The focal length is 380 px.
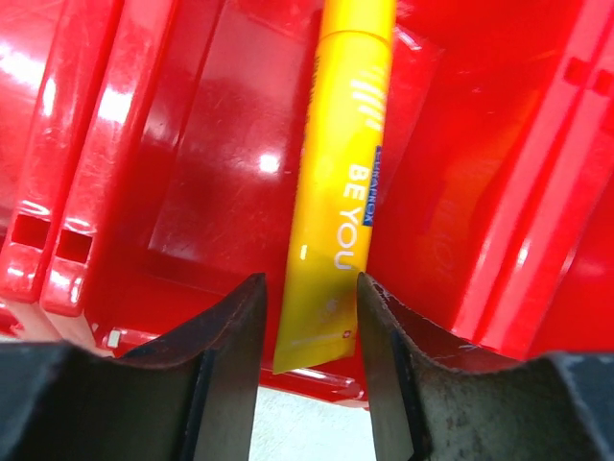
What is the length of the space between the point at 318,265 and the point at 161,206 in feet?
0.24

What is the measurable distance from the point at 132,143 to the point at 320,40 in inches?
3.65

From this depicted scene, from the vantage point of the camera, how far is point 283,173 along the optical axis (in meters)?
0.17

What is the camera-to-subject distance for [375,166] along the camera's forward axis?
0.491 feet

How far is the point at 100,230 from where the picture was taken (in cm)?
8.8

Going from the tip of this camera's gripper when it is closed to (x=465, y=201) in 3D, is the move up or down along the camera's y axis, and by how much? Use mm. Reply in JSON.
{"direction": "up", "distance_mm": 30}

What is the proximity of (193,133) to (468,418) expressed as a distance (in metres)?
0.15

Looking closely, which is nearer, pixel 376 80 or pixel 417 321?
pixel 417 321

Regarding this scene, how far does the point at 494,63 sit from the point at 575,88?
34mm

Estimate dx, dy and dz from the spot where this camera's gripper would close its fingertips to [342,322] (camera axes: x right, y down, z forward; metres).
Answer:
(0.013, 0.017, 0.003)

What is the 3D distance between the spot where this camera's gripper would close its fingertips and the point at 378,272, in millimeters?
36

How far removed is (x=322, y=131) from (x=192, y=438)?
0.11 m

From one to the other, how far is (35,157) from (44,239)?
19 millimetres

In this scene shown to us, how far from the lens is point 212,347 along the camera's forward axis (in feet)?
0.25

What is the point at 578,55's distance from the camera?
0.356ft

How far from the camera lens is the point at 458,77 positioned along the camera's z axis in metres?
0.16

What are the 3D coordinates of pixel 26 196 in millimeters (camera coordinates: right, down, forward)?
(-65, -9, 84)

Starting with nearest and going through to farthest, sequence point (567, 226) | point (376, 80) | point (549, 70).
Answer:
point (549, 70)
point (376, 80)
point (567, 226)

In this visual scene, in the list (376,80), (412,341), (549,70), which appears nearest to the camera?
(412,341)

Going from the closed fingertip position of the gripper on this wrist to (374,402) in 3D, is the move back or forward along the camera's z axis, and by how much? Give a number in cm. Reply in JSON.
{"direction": "back", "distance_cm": 4.5}

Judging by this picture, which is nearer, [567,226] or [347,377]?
[347,377]

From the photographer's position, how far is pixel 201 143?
16.0 centimetres

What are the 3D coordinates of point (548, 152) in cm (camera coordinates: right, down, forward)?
(7.1, -2.5, 11.3)

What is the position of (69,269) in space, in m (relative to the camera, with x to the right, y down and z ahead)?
(-0.058, 0.008, 0.089)

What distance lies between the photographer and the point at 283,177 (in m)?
0.17

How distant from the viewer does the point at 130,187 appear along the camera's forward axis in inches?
3.82

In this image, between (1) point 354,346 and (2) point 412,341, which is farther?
(1) point 354,346
